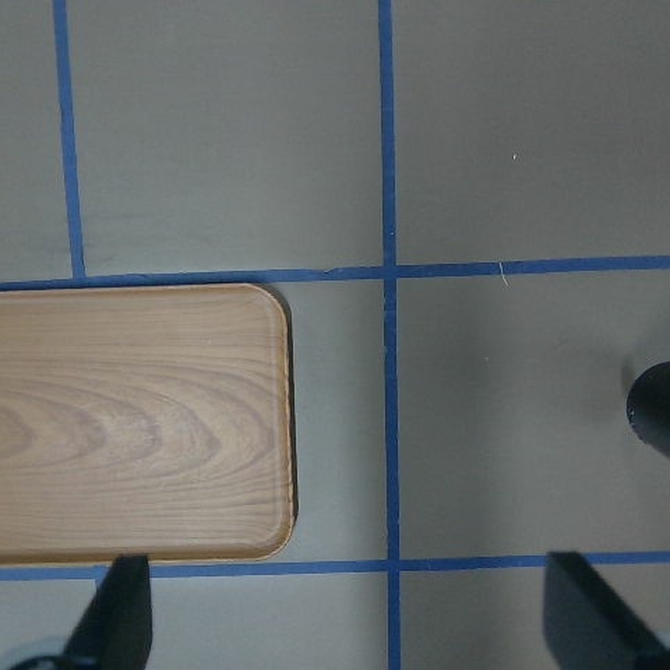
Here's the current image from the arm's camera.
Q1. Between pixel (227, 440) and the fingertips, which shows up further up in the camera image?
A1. Pixel (227, 440) is further up in the camera image.

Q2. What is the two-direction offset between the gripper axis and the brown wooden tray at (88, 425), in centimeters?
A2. Go 17.9 centimeters left and 5.3 centimeters down.

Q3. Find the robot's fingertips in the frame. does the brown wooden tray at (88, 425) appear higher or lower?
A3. In the frame, the brown wooden tray at (88, 425) appears higher than the robot's fingertips.

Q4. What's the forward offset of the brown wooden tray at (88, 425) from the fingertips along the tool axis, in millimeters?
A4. It's 353 millimeters.

